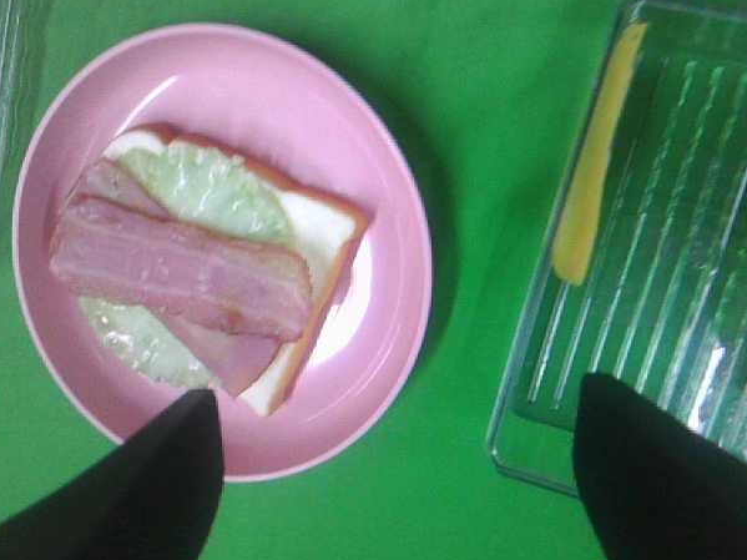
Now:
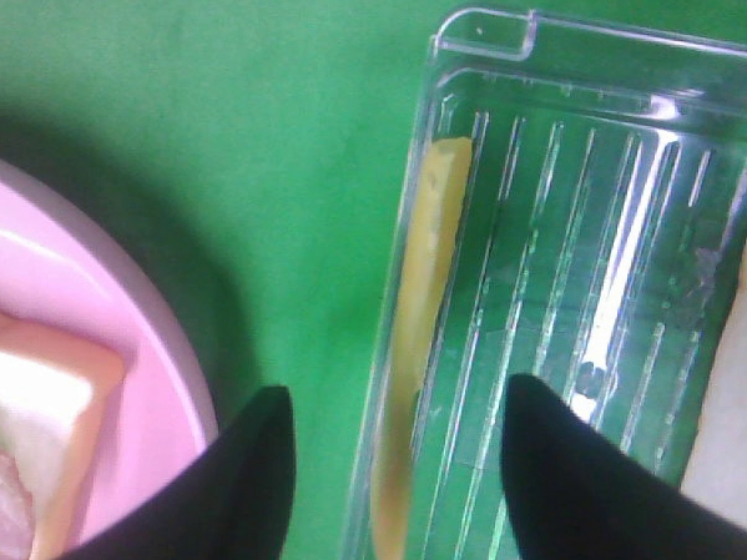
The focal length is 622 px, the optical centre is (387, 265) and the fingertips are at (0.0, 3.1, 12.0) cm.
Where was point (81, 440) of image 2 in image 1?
[337, 266]
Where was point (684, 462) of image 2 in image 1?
out of view
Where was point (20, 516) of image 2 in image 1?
[303, 302]
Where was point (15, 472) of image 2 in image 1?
[306, 270]
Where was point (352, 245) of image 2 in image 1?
[533, 148]
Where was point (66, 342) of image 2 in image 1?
[333, 200]
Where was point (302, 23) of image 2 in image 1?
out of view
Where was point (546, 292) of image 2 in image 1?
[671, 187]
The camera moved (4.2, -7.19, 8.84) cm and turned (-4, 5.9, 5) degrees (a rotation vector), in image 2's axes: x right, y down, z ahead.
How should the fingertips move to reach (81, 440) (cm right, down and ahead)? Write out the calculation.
Match in image 1: (337, 266)
Lens distortion: small
With the camera's turn undone = (337, 266) rotated by (4, -5.9, -5) degrees = (270, 229)
Parallax in y = 229 - 440 = -211 px
Pixels from centre = 229 - 265 = -36 px
Depth = (focal length · move down - pixels from centre · move ahead) / parallax = (622 · (-7.19) - (-36) · 8.84) / (-211) = (-4472.18 - (-318.24)) / (-211) = -4153.94 / (-211) = 19.7 cm
Right of the camera = (x - centre x) · depth / focal length = (81 - 387) · 19.7 / 622 = -9.7 cm
Down from the camera = (y - centre y) · depth / focal length = (440 - 265) · 19.7 / 622 = 5.5 cm
Offset = (right, down, depth) - fingertips = (-9.7, 5.5, 19.7) - (0.0, 3.1, 12.0) = (-9.7, 2.4, 7.7) cm
Is that point where the fingertips would close? no
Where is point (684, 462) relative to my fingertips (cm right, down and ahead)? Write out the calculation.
Match in image 1: out of view, so can't triangulate
Depth by eye ≈ 20.5 cm
Right of the camera ≈ 9.6 cm
Down from the camera ≈ 6.4 cm
Offset = (right, down, depth) - fingertips = (9.6, 6.4, 20.5) - (0.0, 3.1, 12.0) = (9.6, 3.3, 8.5) cm
Is that point where the fingertips would close? no
